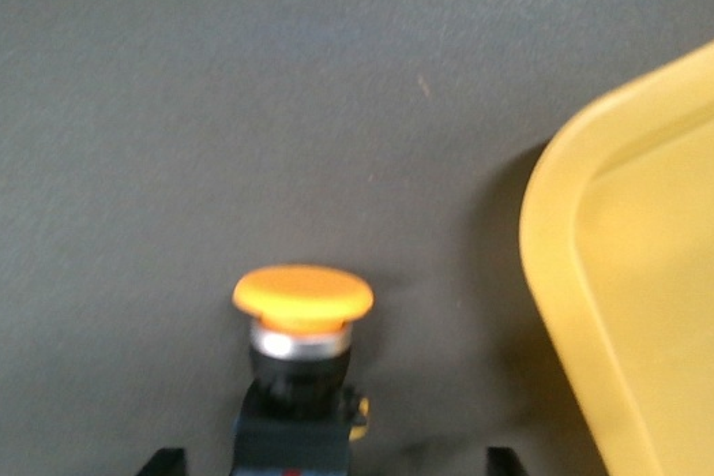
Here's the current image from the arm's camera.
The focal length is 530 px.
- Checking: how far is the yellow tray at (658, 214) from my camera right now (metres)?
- ~0.17 metres
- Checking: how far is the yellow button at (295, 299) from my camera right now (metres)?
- ~0.14 metres
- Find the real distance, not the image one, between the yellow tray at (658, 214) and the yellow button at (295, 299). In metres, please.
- ~0.12 metres
